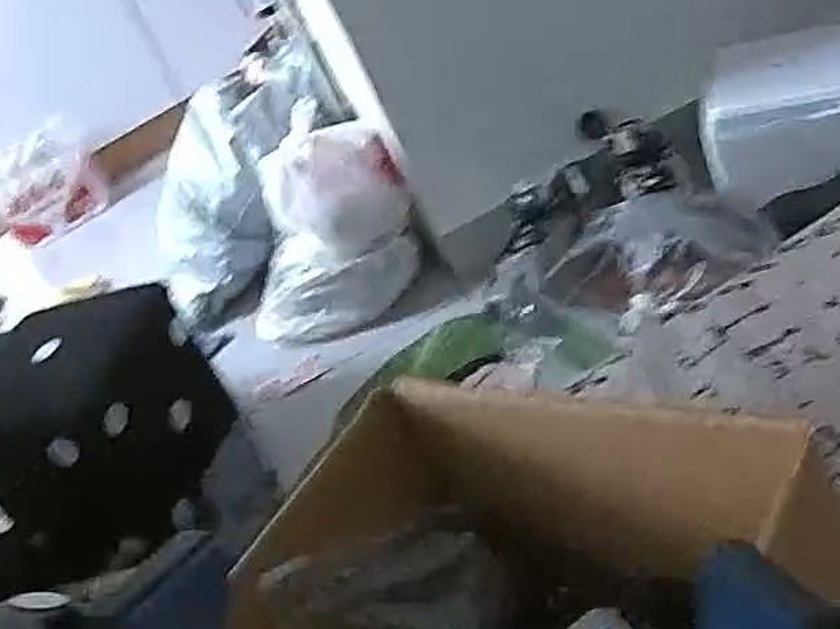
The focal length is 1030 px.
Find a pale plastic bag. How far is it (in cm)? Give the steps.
Position in the image: (337, 192)
Edge pixels: (266, 155), (408, 215)
Apparent span = √((408 − 266)² + (215 − 155)²) = 154 px
Real span ≈ 20.7 cm
Distance from the camera = focal length × real span ÷ apparent span = 1030 × 20.7 ÷ 154 = 138.4 cm
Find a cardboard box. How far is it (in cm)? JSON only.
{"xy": [634, 488], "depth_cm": 29.5}
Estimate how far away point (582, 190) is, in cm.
128.8
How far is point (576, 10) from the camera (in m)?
1.320
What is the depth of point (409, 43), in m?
1.277
